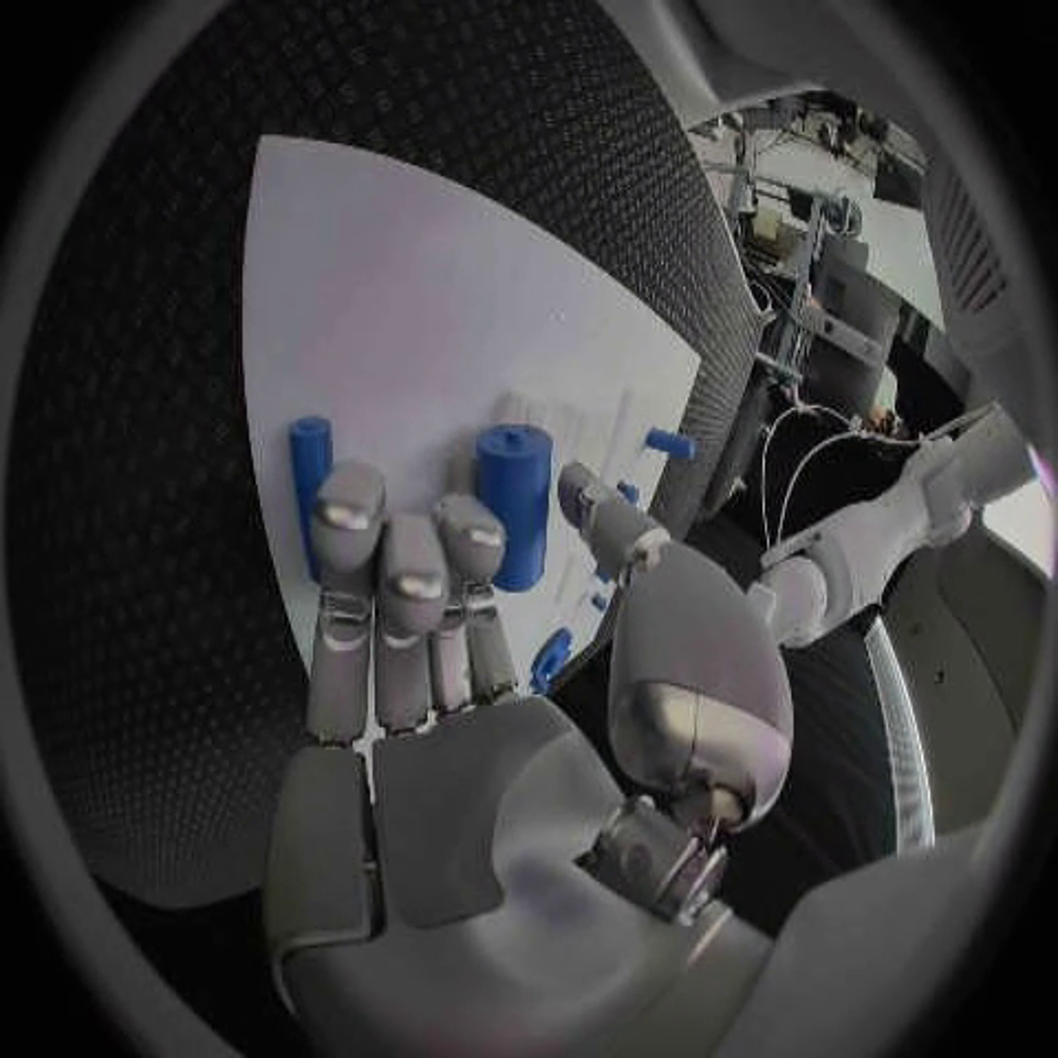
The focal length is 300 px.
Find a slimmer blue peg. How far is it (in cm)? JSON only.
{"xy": [309, 461], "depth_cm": 7.9}
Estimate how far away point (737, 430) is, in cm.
123.7
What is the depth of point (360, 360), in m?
0.091
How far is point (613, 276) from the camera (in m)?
0.155
